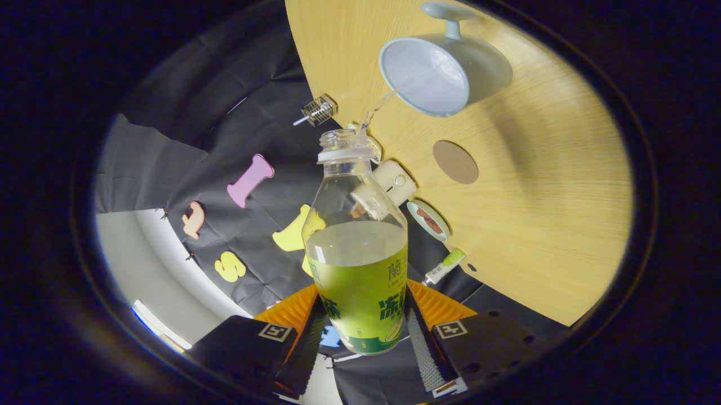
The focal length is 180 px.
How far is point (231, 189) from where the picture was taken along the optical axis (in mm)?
740

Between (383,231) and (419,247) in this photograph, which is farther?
(419,247)

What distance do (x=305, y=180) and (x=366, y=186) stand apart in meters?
0.722

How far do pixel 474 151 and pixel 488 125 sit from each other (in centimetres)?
7.0

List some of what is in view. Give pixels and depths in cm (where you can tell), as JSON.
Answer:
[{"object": "wooden table", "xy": [541, 185]}, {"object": "cup", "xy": [437, 76]}, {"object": "round brown coaster", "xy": [455, 162]}, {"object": "bottle", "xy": [356, 247], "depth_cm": 7.5}]

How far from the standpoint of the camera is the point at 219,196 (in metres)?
0.741

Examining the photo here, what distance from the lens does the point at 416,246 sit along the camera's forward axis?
2.583 feet

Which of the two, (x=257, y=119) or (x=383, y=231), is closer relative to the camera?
(x=383, y=231)

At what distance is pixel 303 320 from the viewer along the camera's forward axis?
70mm

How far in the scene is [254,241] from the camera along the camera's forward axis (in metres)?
0.786

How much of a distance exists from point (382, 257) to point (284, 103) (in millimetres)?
931

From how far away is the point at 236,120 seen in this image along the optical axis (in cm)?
66.3

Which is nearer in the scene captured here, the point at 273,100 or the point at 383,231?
the point at 383,231

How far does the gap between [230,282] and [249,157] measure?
0.875 metres

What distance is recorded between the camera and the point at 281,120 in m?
0.691

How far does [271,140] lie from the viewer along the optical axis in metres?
0.709

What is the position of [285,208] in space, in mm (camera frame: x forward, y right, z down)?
(766, -364, 11)

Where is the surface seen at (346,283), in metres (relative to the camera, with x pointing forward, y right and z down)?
(0.076, -0.009, 0.040)
